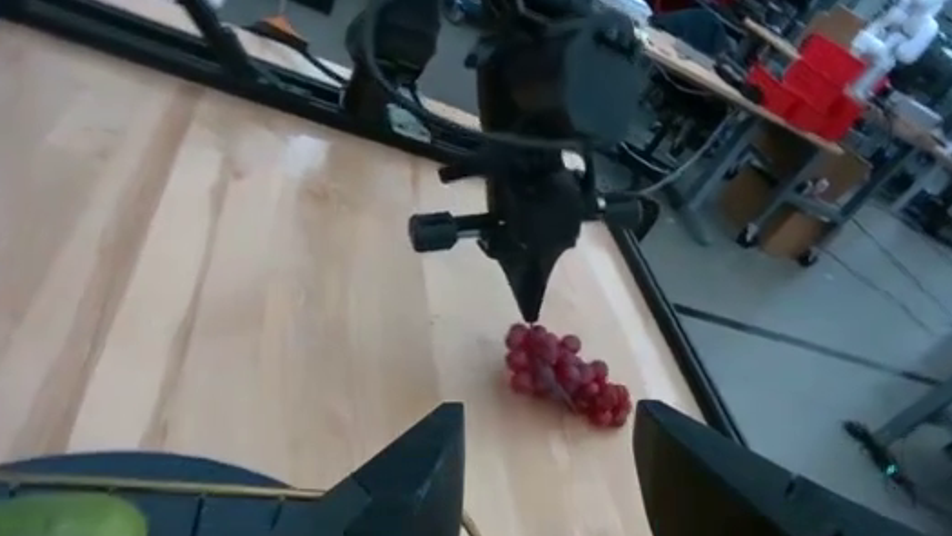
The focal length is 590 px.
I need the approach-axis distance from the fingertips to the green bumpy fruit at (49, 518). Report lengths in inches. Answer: 1.8 inches
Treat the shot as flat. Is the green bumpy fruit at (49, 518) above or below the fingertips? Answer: below
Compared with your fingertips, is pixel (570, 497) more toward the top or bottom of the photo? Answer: bottom
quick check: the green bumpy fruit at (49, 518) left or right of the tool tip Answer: left
